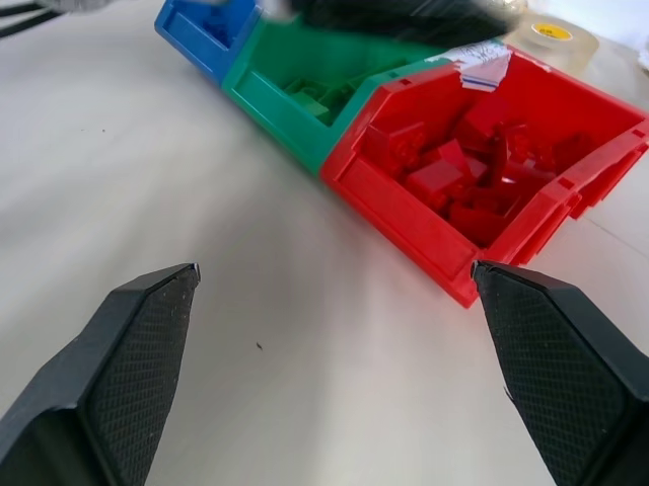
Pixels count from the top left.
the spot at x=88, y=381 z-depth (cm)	5.6
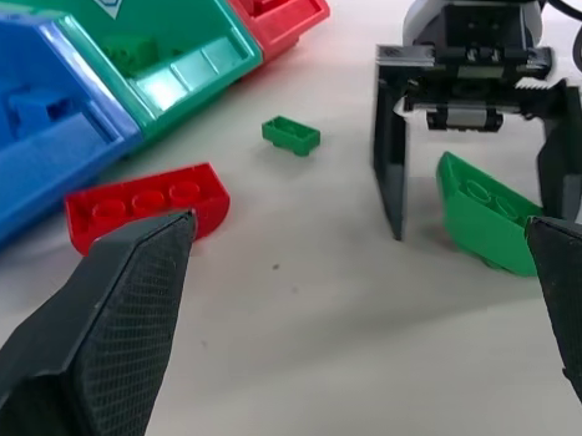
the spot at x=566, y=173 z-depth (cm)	20.1
